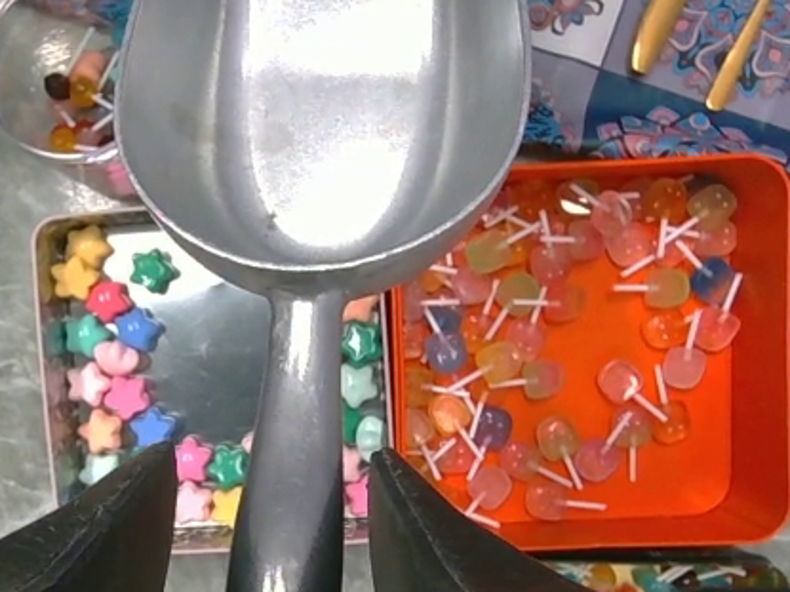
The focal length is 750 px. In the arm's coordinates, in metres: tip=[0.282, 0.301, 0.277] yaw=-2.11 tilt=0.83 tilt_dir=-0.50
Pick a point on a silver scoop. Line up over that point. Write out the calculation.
Silver scoop: pixel (324, 82)
Where the gripper would land: (268, 466)
Offset right in the image ≈ 0.011 m
Offset up in the image ≈ 0.085 m
Image right, in the arm's axes = (cos(yaw), sin(yaw)) = (cos(-2.11), sin(-2.11)) = (-0.513, -0.858)
Image up, in the arm's axes = (-sin(yaw), cos(yaw)) = (0.858, -0.513)
Move = offset right × image right + offset up × image up = 0.011 × (-0.513, -0.858) + 0.085 × (0.858, -0.513) = (0.067, -0.053) m
Goal = tip + move = (0.282, 0.301) + (0.067, -0.053) = (0.349, 0.248) m
Length of the move = √(0.067² + (-0.053)²) = 0.085 m
Already lined up (within 0.02 m)? 0.085 ≥ 0.02, so no
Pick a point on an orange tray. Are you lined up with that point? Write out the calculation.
Orange tray: pixel (718, 490)
Where the gripper would land: (268, 466)
Offset right in the image ≈ 0.219 m
Offset up in the image ≈ -0.055 m
Image right, in the arm's axes = (cos(yaw), sin(yaw)) = (cos(-2.11), sin(-2.11)) = (-0.513, -0.858)
Image up, in the arm's axes = (-sin(yaw), cos(yaw)) = (0.858, -0.513)
Move = offset right × image right + offset up × image up = 0.219 × (-0.513, -0.858) + (-0.055) × (0.858, -0.513) = (-0.160, -0.160) m
Goal = tip + move = (0.282, 0.301) + (-0.160, -0.160) = (0.122, 0.141) m
Length of the move = √((-0.160)² + (-0.160)²) = 0.226 m
Lined up (within 0.02 m)? 0.226 ≥ 0.02, so no
